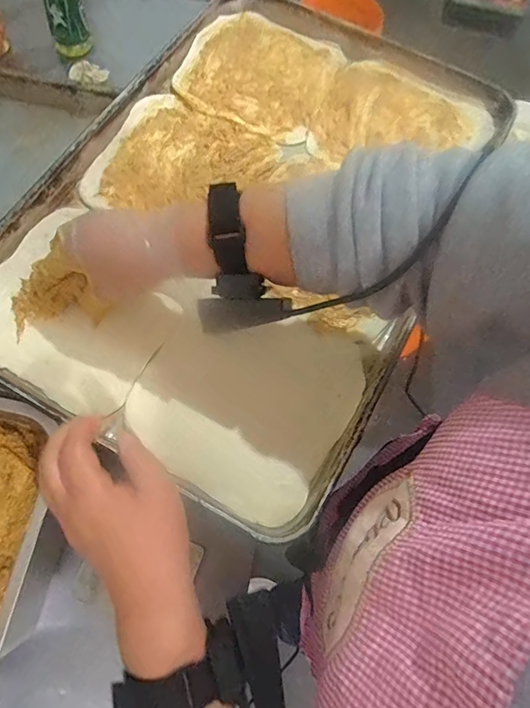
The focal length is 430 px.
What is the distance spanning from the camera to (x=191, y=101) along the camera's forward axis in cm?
53.3

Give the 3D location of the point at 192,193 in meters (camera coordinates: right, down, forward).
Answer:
(-0.084, -0.175, 0.483)

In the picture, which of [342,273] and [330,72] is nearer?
[342,273]

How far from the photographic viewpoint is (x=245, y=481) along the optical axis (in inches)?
14.36

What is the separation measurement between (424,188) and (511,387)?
129mm

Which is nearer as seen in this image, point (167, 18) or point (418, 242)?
point (418, 242)

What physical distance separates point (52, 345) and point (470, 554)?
370 mm

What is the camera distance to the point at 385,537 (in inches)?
10.38

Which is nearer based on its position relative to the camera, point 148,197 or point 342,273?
point 342,273

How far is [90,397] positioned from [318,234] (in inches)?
9.57

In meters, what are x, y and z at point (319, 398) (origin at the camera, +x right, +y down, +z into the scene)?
(0.050, 0.044, 0.408)

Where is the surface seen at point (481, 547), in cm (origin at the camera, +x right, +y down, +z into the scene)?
(10.1, 9.2, 20.3)

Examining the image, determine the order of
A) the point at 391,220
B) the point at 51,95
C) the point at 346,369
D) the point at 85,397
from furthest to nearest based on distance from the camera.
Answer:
the point at 51,95 → the point at 346,369 → the point at 85,397 → the point at 391,220

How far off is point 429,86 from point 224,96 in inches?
10.23

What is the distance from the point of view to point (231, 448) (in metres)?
0.373

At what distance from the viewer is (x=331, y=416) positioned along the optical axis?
40.4 cm

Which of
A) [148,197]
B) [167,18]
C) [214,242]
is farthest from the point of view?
[167,18]

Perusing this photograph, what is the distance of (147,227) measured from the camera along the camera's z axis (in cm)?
33.3

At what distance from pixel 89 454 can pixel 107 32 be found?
3.218 ft

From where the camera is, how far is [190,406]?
0.385 meters

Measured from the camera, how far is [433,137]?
56.4 cm

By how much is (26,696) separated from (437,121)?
0.822m

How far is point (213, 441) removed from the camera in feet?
1.226
